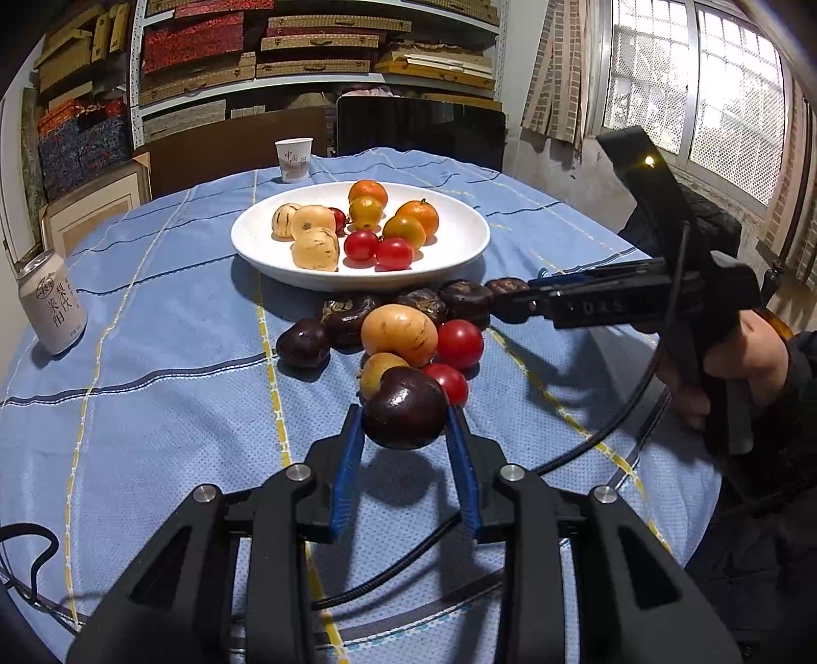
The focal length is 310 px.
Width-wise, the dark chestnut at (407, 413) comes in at 3 centimetres.
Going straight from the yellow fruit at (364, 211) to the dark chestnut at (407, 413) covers 26 centimetres.
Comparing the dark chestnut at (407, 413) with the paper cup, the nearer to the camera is the dark chestnut.
